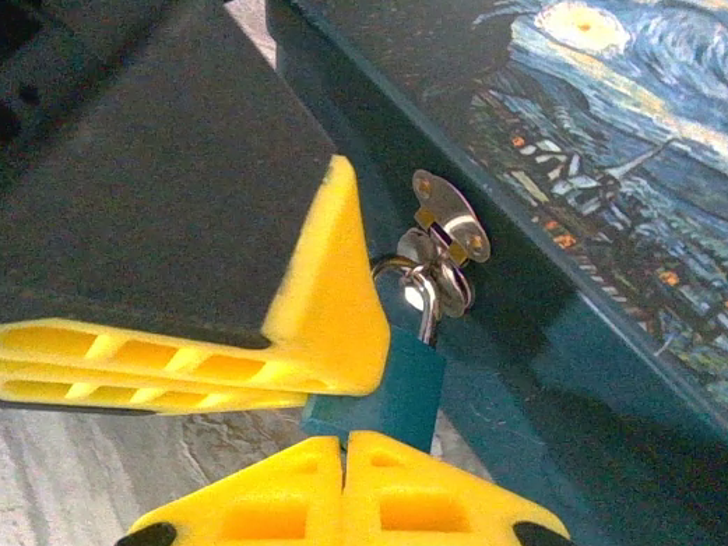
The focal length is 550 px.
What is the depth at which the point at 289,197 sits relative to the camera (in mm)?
75

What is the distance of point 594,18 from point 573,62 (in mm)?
23

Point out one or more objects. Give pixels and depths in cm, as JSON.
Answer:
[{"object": "hasp", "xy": [447, 218], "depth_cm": 10.4}, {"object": "tiny teal padlock", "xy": [398, 390], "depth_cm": 10.4}, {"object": "starry-night box", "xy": [587, 104], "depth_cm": 11.5}]

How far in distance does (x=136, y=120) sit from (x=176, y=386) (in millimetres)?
41

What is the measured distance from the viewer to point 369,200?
135 millimetres

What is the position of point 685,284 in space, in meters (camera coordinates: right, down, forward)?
(0.052, 0.002, 0.090)

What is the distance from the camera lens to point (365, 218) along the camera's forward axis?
0.461 ft

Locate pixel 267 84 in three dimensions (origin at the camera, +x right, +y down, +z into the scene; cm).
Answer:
(-1.4, -2.8, 7.9)

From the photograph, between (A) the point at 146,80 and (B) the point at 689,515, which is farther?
(B) the point at 689,515

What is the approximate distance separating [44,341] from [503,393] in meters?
0.09

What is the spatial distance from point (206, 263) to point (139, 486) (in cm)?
9.2

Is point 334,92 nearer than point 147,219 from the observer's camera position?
No

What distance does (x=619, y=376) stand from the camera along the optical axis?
87 mm

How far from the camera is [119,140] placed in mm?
61

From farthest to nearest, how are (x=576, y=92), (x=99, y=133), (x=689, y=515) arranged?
(x=576, y=92), (x=689, y=515), (x=99, y=133)

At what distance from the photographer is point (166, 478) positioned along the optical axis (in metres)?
0.13

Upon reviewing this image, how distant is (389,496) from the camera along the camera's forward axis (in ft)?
0.24

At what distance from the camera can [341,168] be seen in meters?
0.08
